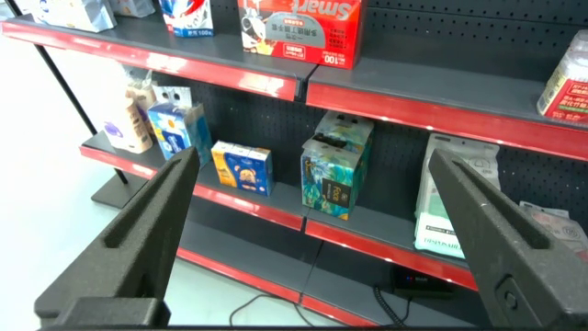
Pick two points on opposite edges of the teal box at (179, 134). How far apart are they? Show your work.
Physical size ≈ 15.0 cm
Endpoints: (158, 141), (207, 127)
Apparent size = √((207 - 158)² + (141 - 127)²) = 51 px
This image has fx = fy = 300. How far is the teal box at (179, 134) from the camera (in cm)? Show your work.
Depth = focal length · physical size / apparent size = 300 · 15.0 / 51 = 88.2 cm
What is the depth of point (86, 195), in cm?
138.8
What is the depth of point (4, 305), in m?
1.051
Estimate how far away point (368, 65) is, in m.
0.575
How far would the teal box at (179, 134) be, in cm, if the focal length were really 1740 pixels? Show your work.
Depth = focal length · physical size / apparent size = 1740 · 15.0 / 51 = 511.8 cm
